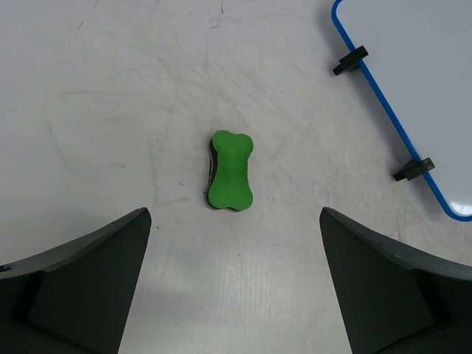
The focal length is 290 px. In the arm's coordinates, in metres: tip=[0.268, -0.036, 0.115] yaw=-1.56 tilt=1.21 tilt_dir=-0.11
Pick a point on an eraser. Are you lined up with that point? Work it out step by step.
Eraser: at (230, 169)
Spot straight below the gripper: (198, 237)
Offset right in the image ≈ 0.023 m
Offset up in the image ≈ 0.058 m
Image right, in the arm's axes = (cos(yaw), sin(yaw)) = (cos(-1.56), sin(-1.56)) = (0.011, -1.000)
Image up, in the arm's axes = (-sin(yaw), cos(yaw)) = (1.000, 0.011)
Move = offset right × image right + offset up × image up = 0.023 × (0.011, -1.000) + 0.058 × (1.000, 0.011) = (0.058, -0.022) m
Target = tip + move = (0.268, -0.036) + (0.058, -0.022) = (0.326, -0.058) m
Distance to move = √(0.058² + (-0.022)²) = 0.062 m
Lined up (within 0.02 m)? 0.062 ≥ 0.02, so no
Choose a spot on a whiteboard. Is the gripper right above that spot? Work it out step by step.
Whiteboard: at (420, 81)
Spot straight below the gripper: (198, 237)
Offset right in the image ≈ 0.240 m
Offset up in the image ≈ 0.176 m
Image right, in the arm's axes = (cos(yaw), sin(yaw)) = (cos(-1.56), sin(-1.56)) = (0.011, -1.000)
Image up, in the arm's axes = (-sin(yaw), cos(yaw)) = (1.000, 0.011)
Move = offset right × image right + offset up × image up = 0.240 × (0.011, -1.000) + 0.176 × (1.000, 0.011) = (0.179, -0.238) m
Target = tip + move = (0.268, -0.036) + (0.179, -0.238) = (0.447, -0.274) m
Distance to move = √(0.179² + (-0.238)²) = 0.298 m
Lined up (within 0.02 m)? 0.298 ≥ 0.02, so no
